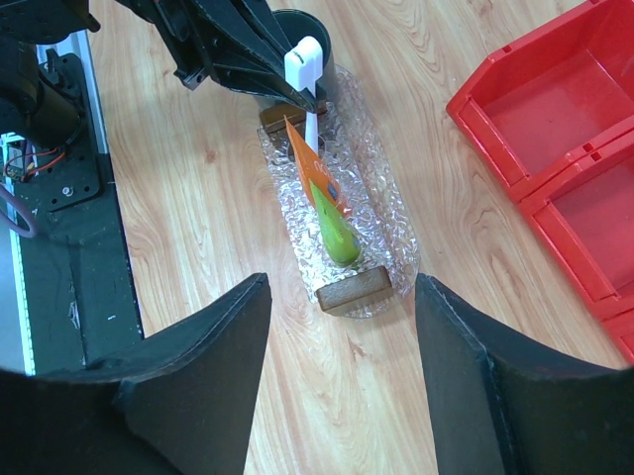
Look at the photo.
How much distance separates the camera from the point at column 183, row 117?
50.1 cm
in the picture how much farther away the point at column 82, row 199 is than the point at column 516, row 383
42.9 cm
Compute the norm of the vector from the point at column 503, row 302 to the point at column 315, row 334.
18.1 cm
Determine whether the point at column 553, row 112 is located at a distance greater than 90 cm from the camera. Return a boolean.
false
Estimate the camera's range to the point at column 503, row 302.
38.7 cm
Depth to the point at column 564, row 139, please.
40.9 cm
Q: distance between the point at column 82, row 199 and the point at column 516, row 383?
52.1 cm
